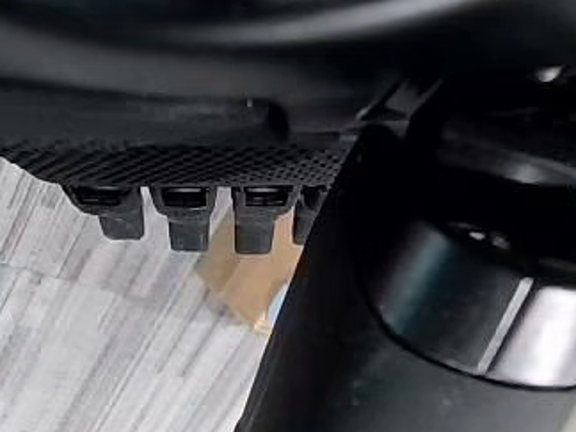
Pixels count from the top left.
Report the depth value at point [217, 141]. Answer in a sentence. It's 6.4 cm away.
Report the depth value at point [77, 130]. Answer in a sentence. It's 6.0 cm away.
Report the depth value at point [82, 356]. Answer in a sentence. It's 85.0 cm away.
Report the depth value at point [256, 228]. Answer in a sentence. It's 16.7 cm away.
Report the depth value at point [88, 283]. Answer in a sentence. It's 79.5 cm away.
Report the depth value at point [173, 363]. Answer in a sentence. It's 100.2 cm away.
